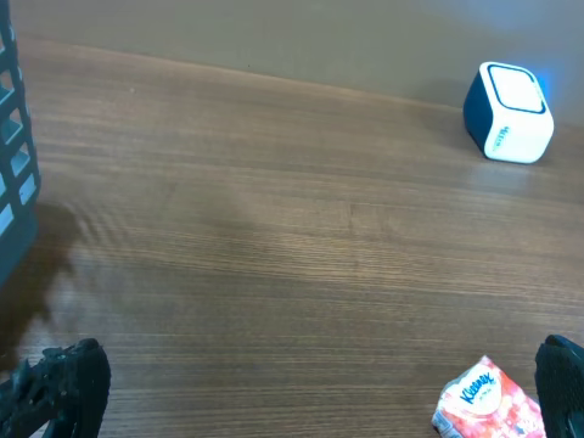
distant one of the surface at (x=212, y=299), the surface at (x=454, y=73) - The surface at (x=454, y=73).
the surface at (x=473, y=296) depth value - 12.4 in.
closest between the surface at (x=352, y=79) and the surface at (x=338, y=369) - The surface at (x=338, y=369).
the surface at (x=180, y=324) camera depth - 10.5 in.
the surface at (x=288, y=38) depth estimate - 21.9 in.
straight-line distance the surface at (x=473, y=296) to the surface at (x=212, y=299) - 8.2 in.
